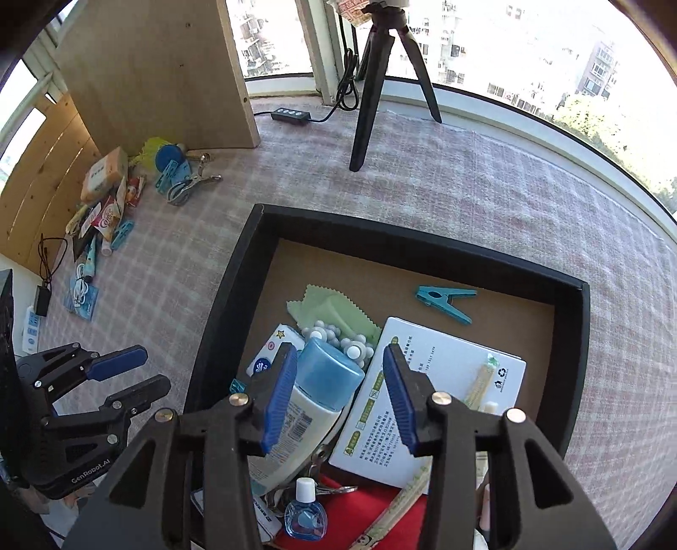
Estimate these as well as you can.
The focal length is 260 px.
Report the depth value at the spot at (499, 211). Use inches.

Estimated at 9.2 inches.

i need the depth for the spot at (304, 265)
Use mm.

About 239 millimetres from the camera.

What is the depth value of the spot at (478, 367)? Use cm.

I'd say 15.8 centimetres.

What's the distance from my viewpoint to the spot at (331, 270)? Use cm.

23.4 centimetres or so.

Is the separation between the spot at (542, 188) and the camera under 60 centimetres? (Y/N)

Y

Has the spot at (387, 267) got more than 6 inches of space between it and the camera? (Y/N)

Y

